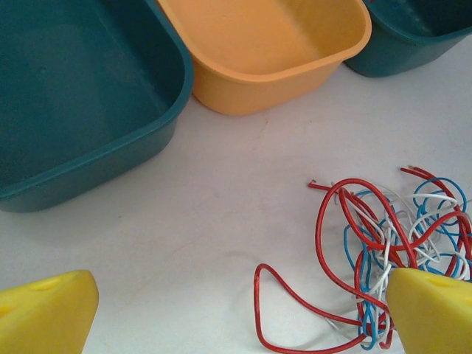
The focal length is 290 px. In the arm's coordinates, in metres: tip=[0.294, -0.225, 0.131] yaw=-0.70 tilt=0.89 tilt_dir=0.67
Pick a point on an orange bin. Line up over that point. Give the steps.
Orange bin: pixel (262, 53)
Going straight down, the gripper lands at: (201, 295)
Gap right in the image ≈ 0.049 m
Gap up in the image ≈ 0.218 m
Image right, in the arm's axes = (cos(yaw), sin(yaw)) = (cos(-0.70), sin(-0.70)) = (0.765, -0.644)
Image up, in the arm's axes = (-sin(yaw), cos(yaw)) = (0.644, 0.765)
Move = gap right × image right + gap up × image up = 0.049 × (0.765, -0.644) + 0.218 × (0.644, 0.765) = (0.178, 0.135) m
New position = tip + move = (0.294, -0.225) + (0.178, 0.135) = (0.472, -0.090) m
Length of the move = √(0.178² + 0.135²) = 0.223 m
Lined up before the move (within 0.02 m)? 0.223 ≥ 0.02, so no
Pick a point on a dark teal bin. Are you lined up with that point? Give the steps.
Dark teal bin: pixel (97, 71)
Going straight down, the gripper lands at: (201, 295)
Gap right in the image ≈ -0.094 m
Gap up in the image ≈ 0.171 m
Image right, in the arm's axes = (cos(yaw), sin(yaw)) = (cos(-0.70), sin(-0.70)) = (0.765, -0.644)
Image up, in the arm's axes = (-sin(yaw), cos(yaw)) = (0.644, 0.765)
Move = gap right × image right + gap up × image up = -0.094 × (0.765, -0.644) + 0.171 × (0.644, 0.765) = (0.038, 0.191) m
New position = tip + move = (0.294, -0.225) + (0.038, 0.191) = (0.332, -0.034) m
Length of the move = √(0.038² + 0.191²) = 0.195 m
Lined up (within 0.02 m)? 0.195 ≥ 0.02, so no
